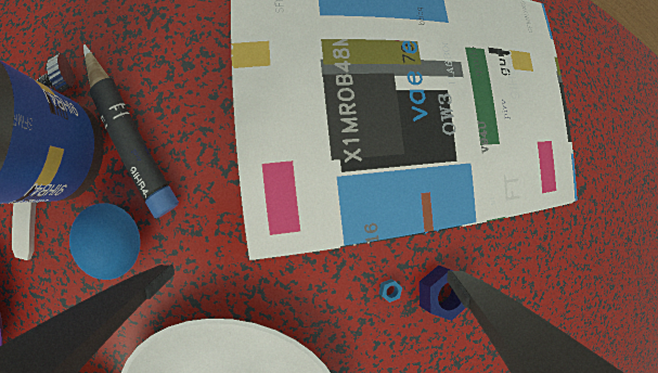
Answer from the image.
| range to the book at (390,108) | 7.6 inches |
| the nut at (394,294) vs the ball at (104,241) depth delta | 2.8 inches |
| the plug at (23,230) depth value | 6.7 inches |
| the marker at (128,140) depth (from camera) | 7.0 inches |
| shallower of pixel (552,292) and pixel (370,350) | pixel (370,350) |
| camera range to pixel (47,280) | 7.1 inches |
